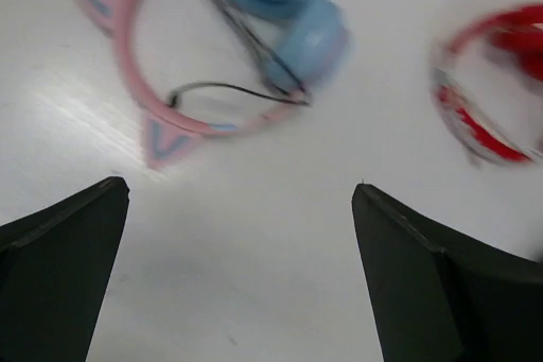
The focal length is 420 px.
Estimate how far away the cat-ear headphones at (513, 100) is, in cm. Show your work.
Physical size: about 16.7 cm
Endpoints: (513, 10), (513, 162)
Size in the image = 162 - 10 = 152 px
Depth = focal length * physical size / size in the image = 420 * 16.7 / 152 = 46.1 cm
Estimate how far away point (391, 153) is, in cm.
43.4
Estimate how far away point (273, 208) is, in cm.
39.7
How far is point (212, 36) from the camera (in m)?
0.386
